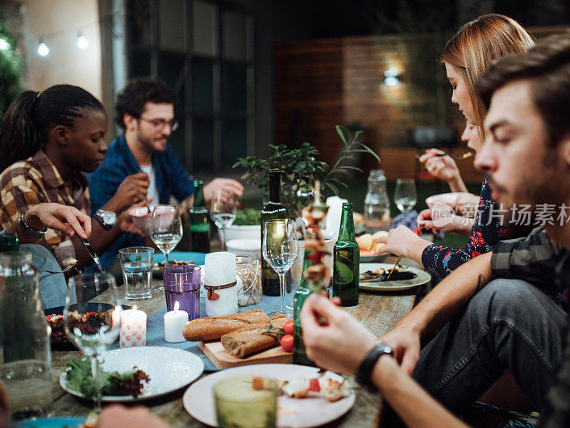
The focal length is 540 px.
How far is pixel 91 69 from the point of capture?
19.0 feet

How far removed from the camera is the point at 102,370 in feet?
3.54

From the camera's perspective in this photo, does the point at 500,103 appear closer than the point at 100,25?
Yes

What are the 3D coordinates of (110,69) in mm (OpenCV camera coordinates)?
(-1952, -1614, 6058)

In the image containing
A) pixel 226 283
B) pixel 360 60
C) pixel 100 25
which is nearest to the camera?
pixel 226 283

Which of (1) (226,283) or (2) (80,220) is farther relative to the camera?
(2) (80,220)

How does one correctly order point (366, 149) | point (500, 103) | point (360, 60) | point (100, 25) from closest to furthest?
point (500, 103)
point (366, 149)
point (100, 25)
point (360, 60)

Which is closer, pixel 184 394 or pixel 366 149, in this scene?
pixel 184 394

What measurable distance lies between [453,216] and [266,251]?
39.0 inches

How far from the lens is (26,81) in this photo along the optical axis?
514 centimetres

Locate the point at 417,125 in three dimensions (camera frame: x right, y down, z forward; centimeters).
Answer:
(256, -171, 1043)

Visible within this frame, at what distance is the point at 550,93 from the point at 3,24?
3.99 metres

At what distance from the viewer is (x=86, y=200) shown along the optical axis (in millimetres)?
2587

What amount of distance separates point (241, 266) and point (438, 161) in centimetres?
136

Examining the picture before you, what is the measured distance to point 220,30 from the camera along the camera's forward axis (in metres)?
9.33

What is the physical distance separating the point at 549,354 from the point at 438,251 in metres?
0.50

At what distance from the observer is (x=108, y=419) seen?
70 cm

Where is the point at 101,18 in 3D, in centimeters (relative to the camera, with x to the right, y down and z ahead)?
(-195, -208, 576)

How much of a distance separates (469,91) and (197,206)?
1319 mm

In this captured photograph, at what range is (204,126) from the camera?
931 centimetres

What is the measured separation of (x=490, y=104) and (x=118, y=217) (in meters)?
1.78

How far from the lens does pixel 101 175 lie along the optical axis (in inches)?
123

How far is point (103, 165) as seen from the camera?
316cm
